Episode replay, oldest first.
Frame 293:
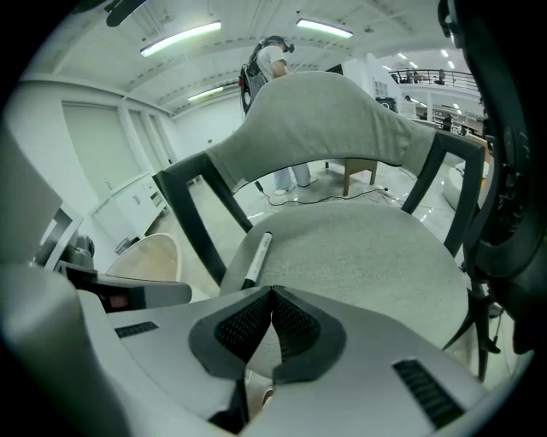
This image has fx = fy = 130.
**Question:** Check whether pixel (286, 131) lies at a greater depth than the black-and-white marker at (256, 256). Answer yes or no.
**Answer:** yes

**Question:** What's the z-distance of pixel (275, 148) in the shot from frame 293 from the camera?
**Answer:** Looks like 12.7 inches.

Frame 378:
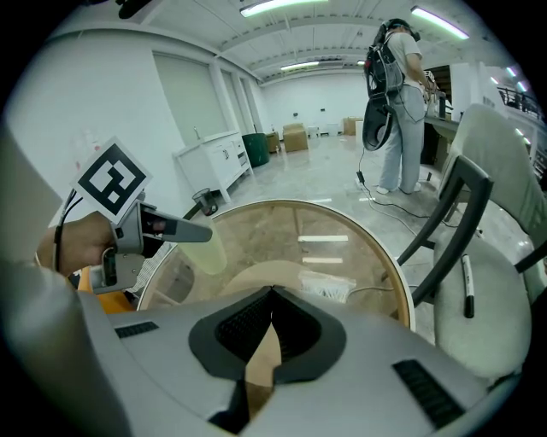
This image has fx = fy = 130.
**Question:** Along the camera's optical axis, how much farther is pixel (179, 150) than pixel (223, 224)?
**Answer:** Approximately 30.3 inches.

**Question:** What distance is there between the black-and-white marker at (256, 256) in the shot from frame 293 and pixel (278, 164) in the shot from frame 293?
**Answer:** ~10.4 inches

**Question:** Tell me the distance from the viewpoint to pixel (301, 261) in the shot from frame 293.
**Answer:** I'd estimate 7.9 inches.

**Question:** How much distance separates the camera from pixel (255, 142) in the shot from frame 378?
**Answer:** Its depth is about 87.1 inches.

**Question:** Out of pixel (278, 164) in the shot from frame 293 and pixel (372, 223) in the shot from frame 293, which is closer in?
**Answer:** Pixel (372, 223) in the shot from frame 293 is closer to the camera.

